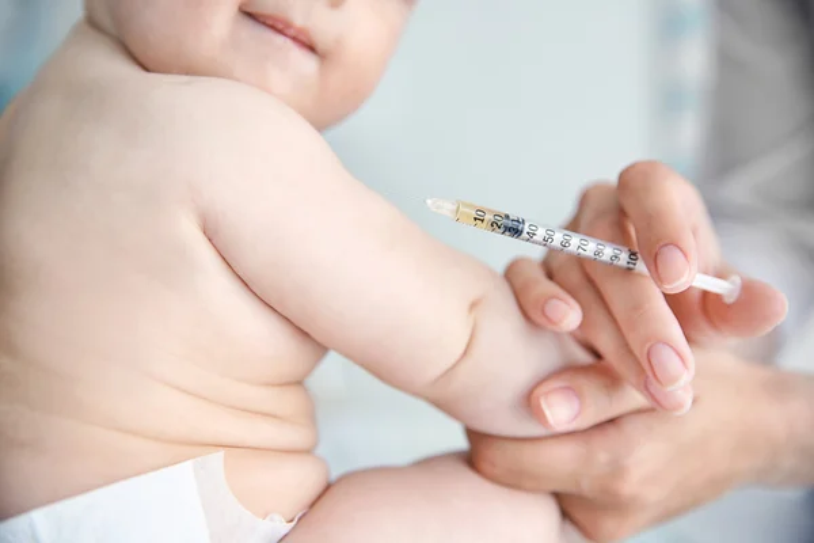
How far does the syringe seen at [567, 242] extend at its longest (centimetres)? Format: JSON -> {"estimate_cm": 10.3}
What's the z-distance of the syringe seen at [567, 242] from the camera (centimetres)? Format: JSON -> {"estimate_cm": 39.7}
